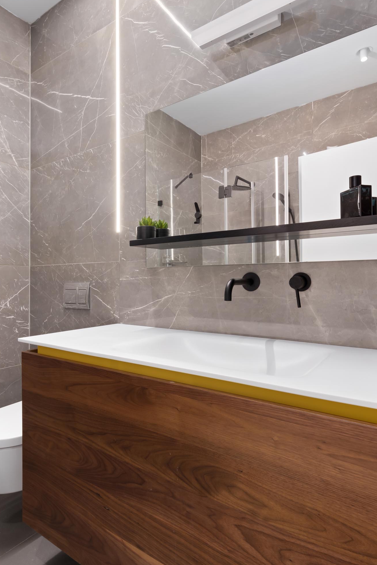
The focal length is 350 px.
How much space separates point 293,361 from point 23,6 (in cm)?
240

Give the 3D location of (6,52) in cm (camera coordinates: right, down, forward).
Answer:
(-105, -132, 198)

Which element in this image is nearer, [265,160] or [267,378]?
[267,378]

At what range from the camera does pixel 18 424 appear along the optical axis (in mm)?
1470

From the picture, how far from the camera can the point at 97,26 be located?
1.78 m

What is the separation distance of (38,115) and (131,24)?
31.7 inches

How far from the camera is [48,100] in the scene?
6.65 feet

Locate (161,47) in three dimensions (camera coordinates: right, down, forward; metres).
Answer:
(-0.12, -1.03, 1.53)

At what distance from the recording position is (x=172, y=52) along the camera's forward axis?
1488 mm

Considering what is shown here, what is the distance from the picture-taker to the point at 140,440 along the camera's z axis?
34.6 inches

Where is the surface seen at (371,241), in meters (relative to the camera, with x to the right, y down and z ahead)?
(0.54, -0.12, 1.05)

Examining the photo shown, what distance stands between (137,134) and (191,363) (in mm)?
1191

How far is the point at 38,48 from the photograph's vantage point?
208 centimetres

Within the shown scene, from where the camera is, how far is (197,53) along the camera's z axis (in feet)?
4.60

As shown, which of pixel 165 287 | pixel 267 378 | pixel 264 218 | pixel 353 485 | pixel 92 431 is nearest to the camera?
pixel 353 485

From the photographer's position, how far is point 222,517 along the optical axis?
0.75m

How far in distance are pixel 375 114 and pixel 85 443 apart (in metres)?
1.25

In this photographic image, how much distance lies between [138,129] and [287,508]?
1.53m

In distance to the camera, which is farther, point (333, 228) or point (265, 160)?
point (265, 160)

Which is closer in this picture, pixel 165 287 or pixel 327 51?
pixel 327 51

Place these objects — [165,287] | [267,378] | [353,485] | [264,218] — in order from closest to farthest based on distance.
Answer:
1. [353,485]
2. [267,378]
3. [264,218]
4. [165,287]

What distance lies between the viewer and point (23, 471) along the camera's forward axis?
1244 mm

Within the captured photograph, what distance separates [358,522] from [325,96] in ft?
3.59
